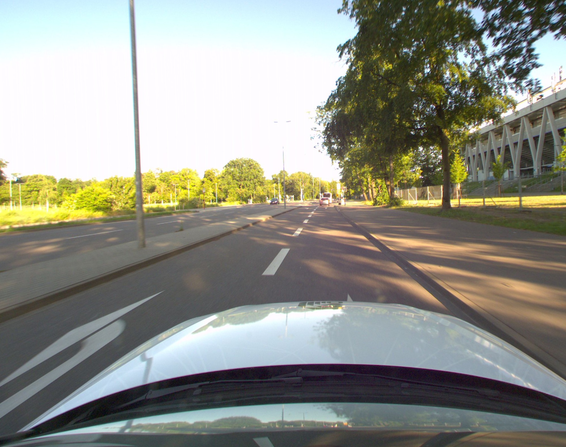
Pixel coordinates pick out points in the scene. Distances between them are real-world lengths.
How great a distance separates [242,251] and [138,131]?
4753 mm

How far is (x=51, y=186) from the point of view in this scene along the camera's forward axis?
65535 mm

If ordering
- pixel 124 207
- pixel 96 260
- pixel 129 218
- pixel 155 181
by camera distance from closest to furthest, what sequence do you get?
pixel 96 260
pixel 129 218
pixel 124 207
pixel 155 181

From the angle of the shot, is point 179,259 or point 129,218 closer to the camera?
point 179,259

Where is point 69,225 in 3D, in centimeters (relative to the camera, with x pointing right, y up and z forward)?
(-1192, -2, 1733)

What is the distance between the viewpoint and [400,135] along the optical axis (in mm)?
16015

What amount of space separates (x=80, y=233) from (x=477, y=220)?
18.4 m

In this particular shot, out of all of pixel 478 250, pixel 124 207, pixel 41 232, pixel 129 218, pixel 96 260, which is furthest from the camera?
pixel 124 207

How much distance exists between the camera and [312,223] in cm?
1602

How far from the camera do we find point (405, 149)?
1775cm

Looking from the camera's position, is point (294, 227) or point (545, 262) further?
point (294, 227)

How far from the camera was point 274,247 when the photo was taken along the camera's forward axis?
8761mm

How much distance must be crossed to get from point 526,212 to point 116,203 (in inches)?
1479

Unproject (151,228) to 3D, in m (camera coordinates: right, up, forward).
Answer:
(-6.93, -0.18, 15.96)

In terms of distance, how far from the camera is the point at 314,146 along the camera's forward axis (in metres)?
32.7

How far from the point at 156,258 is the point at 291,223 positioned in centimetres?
973

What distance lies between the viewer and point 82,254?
26.5 ft

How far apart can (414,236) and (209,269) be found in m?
6.49

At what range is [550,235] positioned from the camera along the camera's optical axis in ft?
22.3

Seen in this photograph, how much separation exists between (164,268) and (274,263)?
245 centimetres

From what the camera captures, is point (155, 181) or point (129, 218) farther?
point (155, 181)

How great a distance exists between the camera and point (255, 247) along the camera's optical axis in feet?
29.3

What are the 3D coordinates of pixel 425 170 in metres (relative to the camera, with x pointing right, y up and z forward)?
(33.65, 12.13, 59.54)
